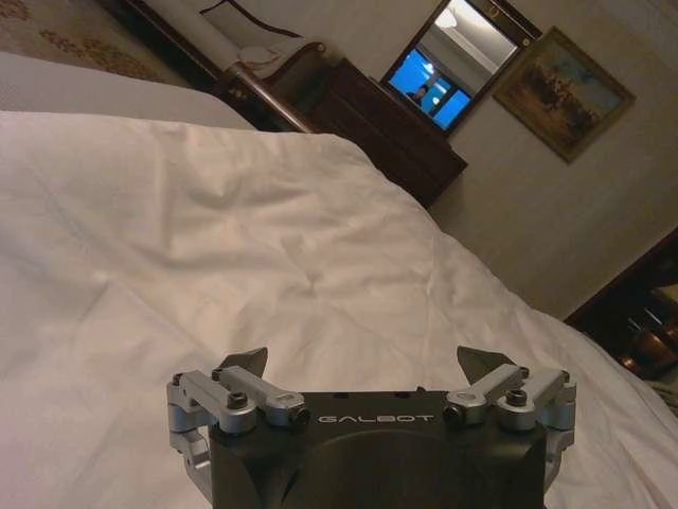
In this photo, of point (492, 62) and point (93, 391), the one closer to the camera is point (93, 391).
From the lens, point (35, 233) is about 0.27 m away.
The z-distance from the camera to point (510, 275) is 3.55 m.
